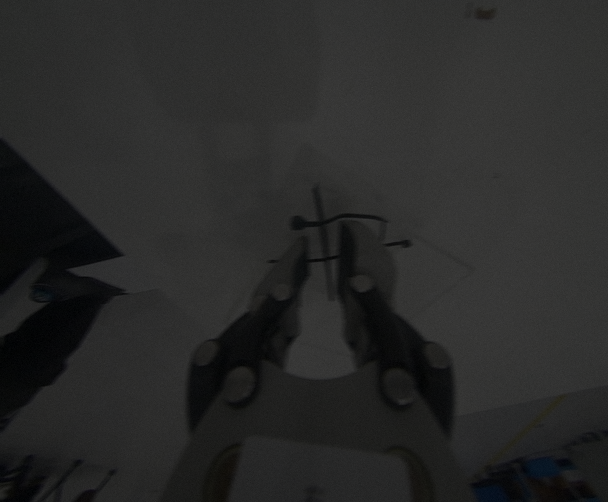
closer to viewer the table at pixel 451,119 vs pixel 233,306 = table at pixel 451,119
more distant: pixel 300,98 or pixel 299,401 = pixel 300,98
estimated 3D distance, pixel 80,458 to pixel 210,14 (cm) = 382.0
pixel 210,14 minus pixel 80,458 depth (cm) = -196.5
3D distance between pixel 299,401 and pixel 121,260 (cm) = 64.3
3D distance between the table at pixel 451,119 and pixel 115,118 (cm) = 15.7
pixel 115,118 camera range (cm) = 9.4
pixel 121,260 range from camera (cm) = 49.8
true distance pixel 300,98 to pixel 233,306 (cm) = 15.1
